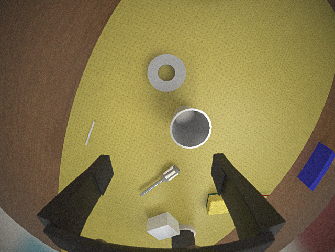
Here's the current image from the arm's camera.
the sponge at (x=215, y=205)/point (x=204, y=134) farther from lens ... The sponge at (x=215, y=205).
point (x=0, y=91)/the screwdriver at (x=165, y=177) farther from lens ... Point (x=0, y=91).
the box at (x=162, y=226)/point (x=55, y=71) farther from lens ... Point (x=55, y=71).
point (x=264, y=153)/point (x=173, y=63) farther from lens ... Point (x=264, y=153).
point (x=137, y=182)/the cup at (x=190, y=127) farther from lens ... Point (x=137, y=182).
